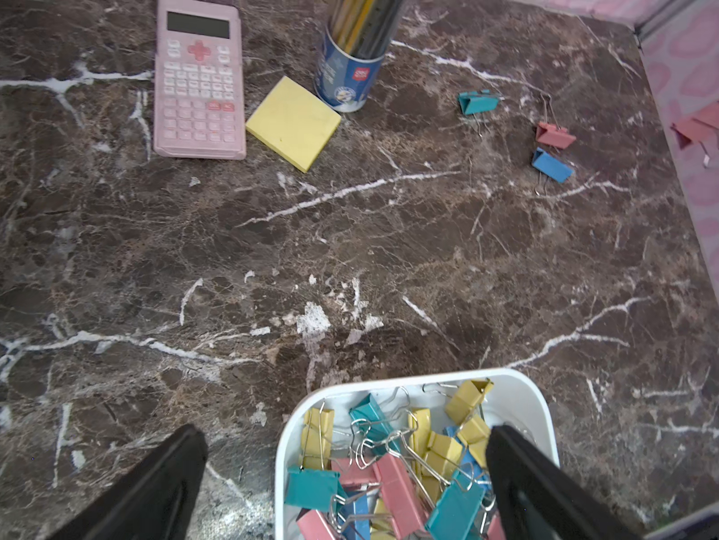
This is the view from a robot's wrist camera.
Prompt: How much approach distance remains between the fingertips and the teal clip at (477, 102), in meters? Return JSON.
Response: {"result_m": 0.379}

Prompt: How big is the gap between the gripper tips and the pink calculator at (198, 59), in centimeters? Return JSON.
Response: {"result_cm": 35.6}

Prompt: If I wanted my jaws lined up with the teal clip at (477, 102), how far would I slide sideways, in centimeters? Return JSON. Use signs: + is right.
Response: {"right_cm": 17.1}

